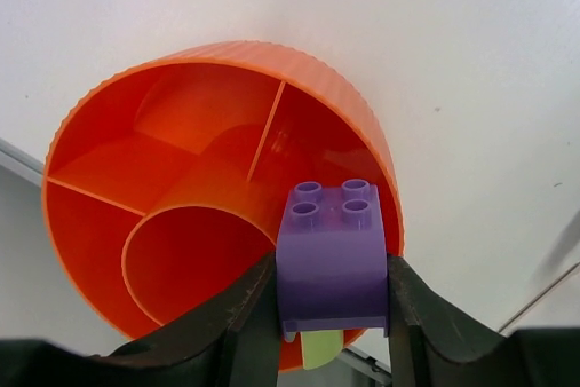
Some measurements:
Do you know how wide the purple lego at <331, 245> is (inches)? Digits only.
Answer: 1.3
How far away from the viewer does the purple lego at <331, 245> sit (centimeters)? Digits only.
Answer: 13.4
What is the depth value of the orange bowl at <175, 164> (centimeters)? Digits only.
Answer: 22.3
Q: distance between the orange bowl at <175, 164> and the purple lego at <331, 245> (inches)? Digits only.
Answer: 5.0
